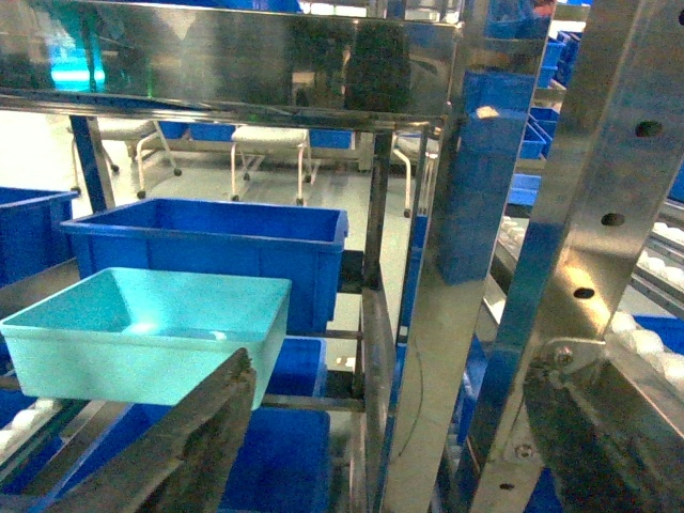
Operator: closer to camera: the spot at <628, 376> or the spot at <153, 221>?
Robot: spot at <628, 376>
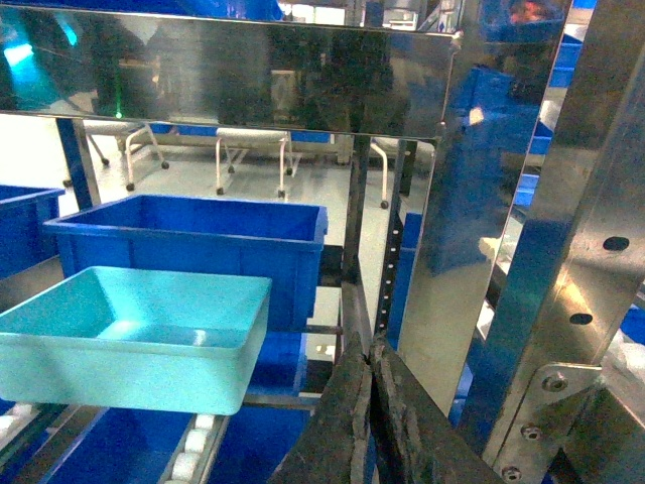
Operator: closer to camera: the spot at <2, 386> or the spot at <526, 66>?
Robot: spot at <526, 66>
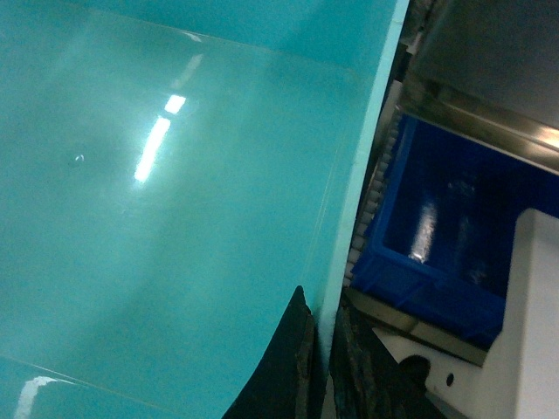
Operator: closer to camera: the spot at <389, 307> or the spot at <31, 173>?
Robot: spot at <31, 173>
